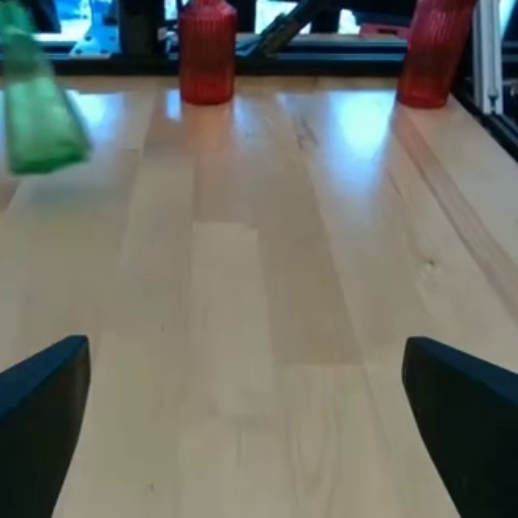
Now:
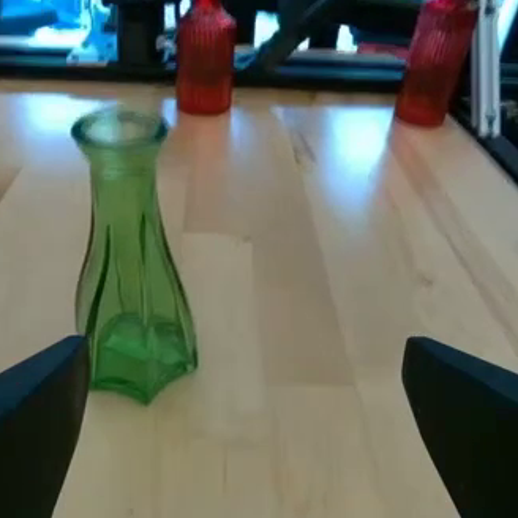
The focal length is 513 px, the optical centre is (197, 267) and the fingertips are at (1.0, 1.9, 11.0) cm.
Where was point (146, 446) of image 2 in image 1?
[159, 425]
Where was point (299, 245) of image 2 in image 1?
[304, 230]
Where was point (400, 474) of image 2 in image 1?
[406, 447]
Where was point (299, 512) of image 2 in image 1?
[309, 484]
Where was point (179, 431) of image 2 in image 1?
[192, 411]
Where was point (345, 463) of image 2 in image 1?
[352, 437]
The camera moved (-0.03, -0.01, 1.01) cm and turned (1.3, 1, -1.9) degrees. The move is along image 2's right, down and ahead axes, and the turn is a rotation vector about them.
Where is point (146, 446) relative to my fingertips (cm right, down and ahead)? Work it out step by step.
In image 1: (159, 425)
Lens distortion: small
Without the rotation = (159, 425) rotated by (-1.3, -1, 1.9) degrees = (144, 437)
Disparity in y = 437 − 446 = -9 px, too small to triangulate
Depth by eye ≈ 22.7 cm
Right of the camera = (x − centre x) × depth / focal length = (146 − 197) × 22.7 / 513 = -2.3 cm
Down from the camera = (y − centre y) × depth / focal length = (446 − 267) × 22.7 / 513 = 7.9 cm
Offset = (right, down, depth) − fingertips = (-2.3, 7.9, 22.7) − (1.0, 1.9, 11.0) = (-3.3, 6.0, 11.7) cm
Is that point where the fingertips would close? no
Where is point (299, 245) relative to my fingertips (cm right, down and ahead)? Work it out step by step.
In image 1: (304, 230)
Lens distortion: small
Without the rotation = (304, 230) rotated by (-1.3, -1, 1.9) degrees = (296, 245)
Disparity in x = 296 − 299 = -3 px, too small to triangulate
Depth by eye ≈ 35.2 cm
Right of the camera = (x − centre x) × depth / focal length = (299 − 197) × 35.2 / 513 = 7.0 cm
Down from the camera = (y − centre y) × depth / focal length = (245 − 267) × 35.2 / 513 = -1.5 cm
Offset = (right, down, depth) − fingertips = (7.0, -1.5, 35.2) − (1.0, 1.9, 11.0) = (6.0, -3.4, 24.2) cm
Is that point where the fingertips would close? no
